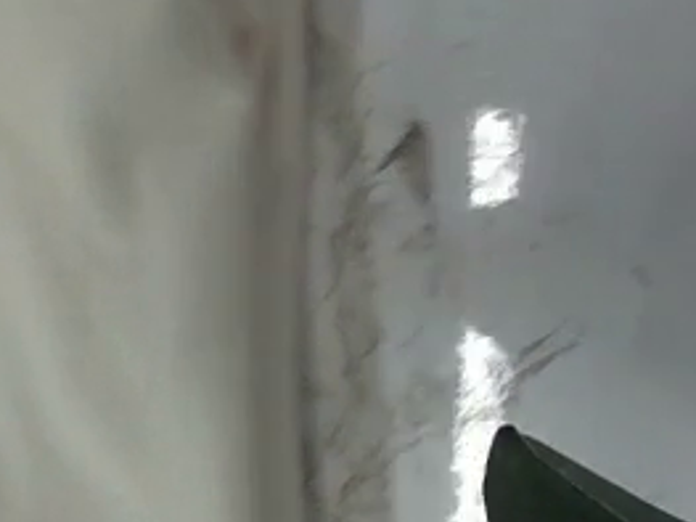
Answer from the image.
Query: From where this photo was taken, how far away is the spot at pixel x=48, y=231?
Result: roughly 18.7 cm
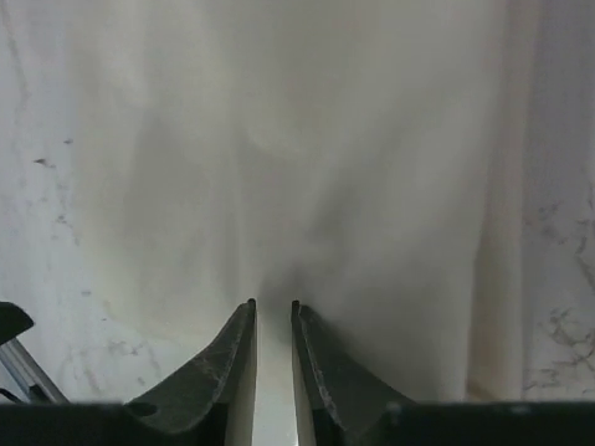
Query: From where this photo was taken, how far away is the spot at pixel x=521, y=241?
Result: roughly 14.3 cm
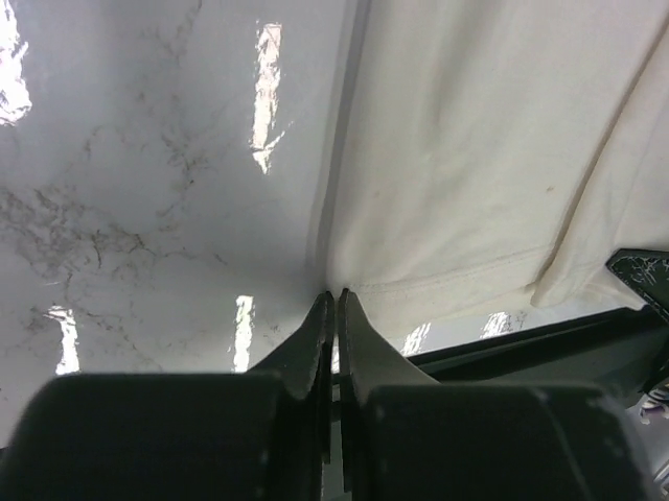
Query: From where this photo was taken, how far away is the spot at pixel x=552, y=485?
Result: roughly 2.9 cm
